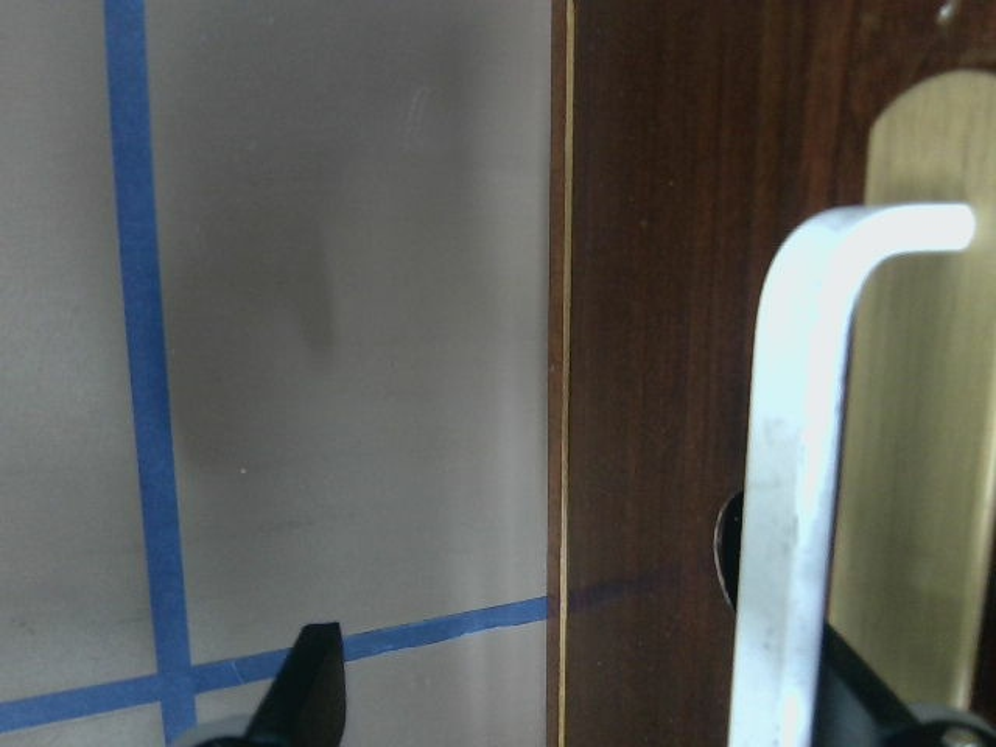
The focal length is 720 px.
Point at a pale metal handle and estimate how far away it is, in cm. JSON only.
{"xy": [820, 268], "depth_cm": 10.8}
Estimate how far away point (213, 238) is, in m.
0.216
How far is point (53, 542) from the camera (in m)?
0.213
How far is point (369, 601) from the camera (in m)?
0.257
